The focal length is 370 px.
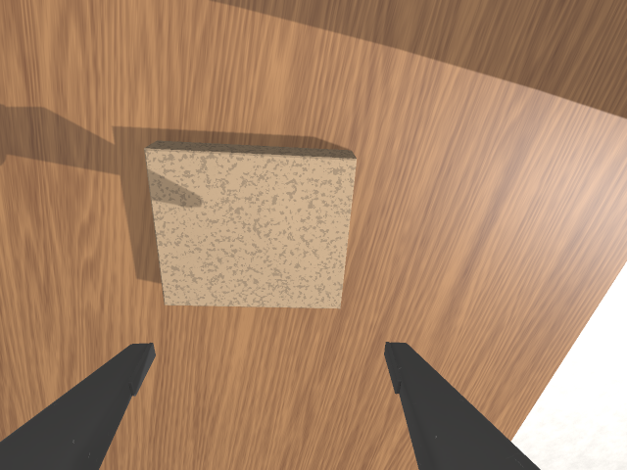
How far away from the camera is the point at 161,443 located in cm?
28.9

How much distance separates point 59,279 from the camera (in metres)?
0.224

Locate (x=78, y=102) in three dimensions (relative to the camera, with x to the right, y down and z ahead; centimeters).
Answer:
(-11.5, -6.5, 18.3)

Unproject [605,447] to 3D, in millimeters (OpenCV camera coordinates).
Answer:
(1373, 1000, 1757)

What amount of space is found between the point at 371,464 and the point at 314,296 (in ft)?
0.627

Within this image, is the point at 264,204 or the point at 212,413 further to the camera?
the point at 212,413

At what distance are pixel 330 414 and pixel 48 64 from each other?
279 millimetres

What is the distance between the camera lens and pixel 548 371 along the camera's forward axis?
276 millimetres

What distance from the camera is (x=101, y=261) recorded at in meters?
0.220

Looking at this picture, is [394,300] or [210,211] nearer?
[210,211]

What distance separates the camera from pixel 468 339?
0.851 ft

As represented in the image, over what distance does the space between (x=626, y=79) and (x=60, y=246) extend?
0.318m

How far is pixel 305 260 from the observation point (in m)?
0.204

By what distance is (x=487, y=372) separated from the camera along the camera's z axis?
10.78 inches

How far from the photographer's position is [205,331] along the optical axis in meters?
0.245

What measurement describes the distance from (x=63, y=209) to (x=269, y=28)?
0.146m
